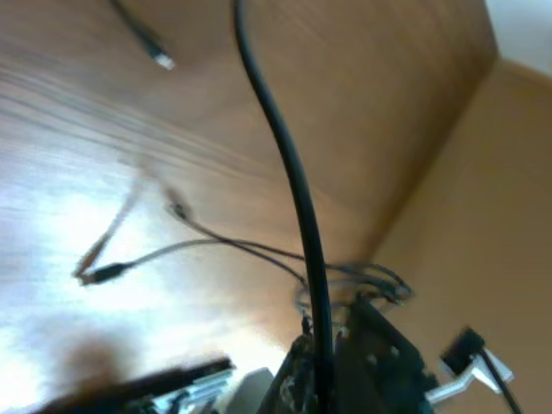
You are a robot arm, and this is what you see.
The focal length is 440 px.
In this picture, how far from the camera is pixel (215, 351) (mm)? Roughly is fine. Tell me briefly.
Close to 699 millimetres.

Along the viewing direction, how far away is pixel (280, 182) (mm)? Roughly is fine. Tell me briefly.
About 571 millimetres from the camera.

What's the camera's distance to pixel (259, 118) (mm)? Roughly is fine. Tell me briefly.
Estimated at 479 millimetres.

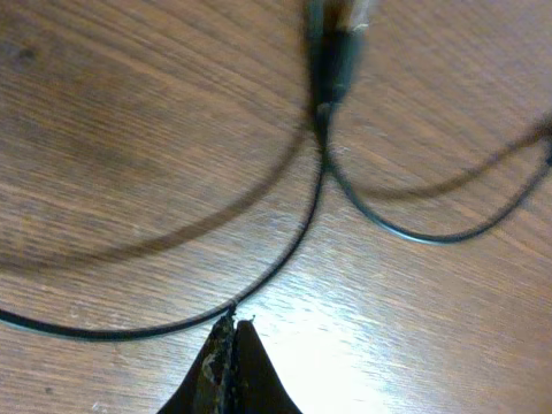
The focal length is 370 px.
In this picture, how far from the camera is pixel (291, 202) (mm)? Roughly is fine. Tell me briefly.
Close to 151 millimetres.

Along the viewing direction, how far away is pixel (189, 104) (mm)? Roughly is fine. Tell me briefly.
About 125 millimetres from the camera.

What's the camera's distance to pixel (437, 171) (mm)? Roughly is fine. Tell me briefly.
Estimated at 177 millimetres.

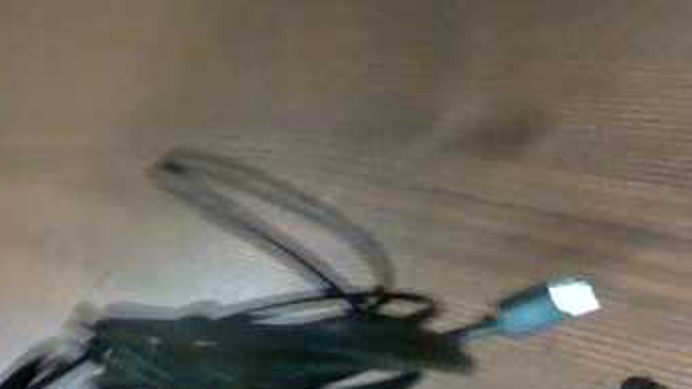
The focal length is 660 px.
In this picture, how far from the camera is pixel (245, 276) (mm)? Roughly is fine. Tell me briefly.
Close to 313 millimetres.

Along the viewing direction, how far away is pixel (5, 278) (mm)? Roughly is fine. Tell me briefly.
About 443 millimetres from the camera.

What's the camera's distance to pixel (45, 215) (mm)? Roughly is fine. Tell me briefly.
Estimated at 410 millimetres.

